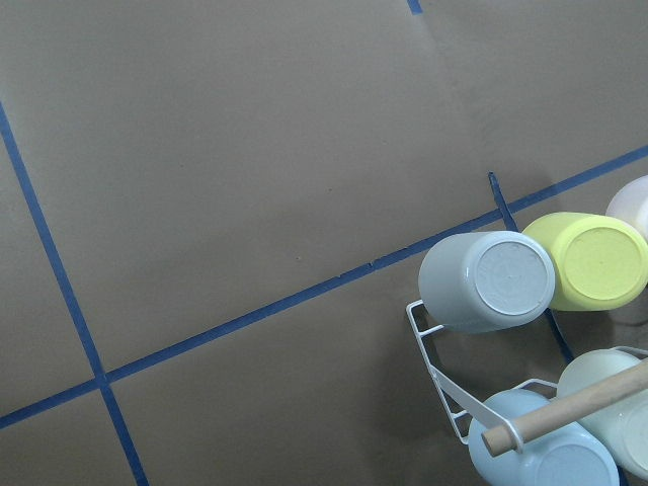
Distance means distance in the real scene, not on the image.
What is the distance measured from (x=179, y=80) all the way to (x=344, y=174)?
17.9cm

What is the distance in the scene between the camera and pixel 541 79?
449 mm

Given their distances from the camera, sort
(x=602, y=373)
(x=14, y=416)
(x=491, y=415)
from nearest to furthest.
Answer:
(x=491, y=415)
(x=602, y=373)
(x=14, y=416)

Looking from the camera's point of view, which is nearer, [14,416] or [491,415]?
[491,415]

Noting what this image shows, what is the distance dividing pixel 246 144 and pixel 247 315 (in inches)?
6.28

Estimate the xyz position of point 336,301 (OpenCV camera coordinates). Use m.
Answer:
(0.011, 0.051, 0.435)

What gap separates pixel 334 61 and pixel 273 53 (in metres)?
0.058

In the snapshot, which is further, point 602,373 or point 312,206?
point 312,206

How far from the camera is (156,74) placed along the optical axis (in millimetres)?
443

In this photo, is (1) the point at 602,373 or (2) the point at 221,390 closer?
(1) the point at 602,373

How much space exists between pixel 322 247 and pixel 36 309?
0.877 feet

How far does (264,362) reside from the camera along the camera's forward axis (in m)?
0.431

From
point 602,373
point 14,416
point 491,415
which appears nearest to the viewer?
point 491,415

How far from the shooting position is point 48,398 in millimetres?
426

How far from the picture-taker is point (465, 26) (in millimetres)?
450

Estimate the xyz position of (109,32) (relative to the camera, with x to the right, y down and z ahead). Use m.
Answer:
(-0.203, -0.202, 0.444)

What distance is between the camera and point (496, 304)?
0.907ft

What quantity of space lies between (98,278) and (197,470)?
196 millimetres

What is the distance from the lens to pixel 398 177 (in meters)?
0.442

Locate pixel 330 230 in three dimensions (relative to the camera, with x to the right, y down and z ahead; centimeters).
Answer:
(0.6, -1.4, 43.8)

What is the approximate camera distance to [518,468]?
0.278m

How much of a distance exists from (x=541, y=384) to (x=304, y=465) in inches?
9.03

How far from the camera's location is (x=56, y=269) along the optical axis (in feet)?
1.418
